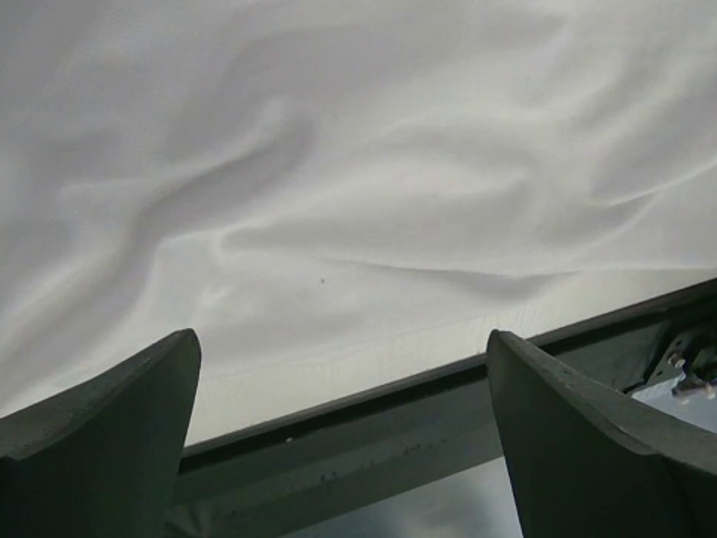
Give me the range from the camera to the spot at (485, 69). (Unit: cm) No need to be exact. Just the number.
23
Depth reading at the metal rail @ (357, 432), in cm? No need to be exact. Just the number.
39
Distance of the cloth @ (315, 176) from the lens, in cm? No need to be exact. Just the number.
24
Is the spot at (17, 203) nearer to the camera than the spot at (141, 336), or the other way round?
spot at (17, 203)
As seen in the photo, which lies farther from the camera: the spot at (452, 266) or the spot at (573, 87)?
spot at (452, 266)
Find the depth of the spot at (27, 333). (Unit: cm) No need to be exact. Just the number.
24
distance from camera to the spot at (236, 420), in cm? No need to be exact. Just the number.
33
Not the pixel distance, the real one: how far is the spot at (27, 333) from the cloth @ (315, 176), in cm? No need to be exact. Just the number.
14
